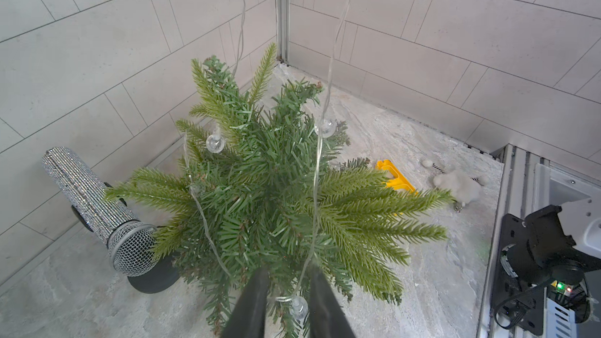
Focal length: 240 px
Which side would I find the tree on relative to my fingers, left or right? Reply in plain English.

Compared with the jaws, the tree is off to the left.

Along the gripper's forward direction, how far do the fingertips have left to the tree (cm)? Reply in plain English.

Ignoring sideways offset, the tree is ahead of the fingertips along the approach axis by 12.6 cm.

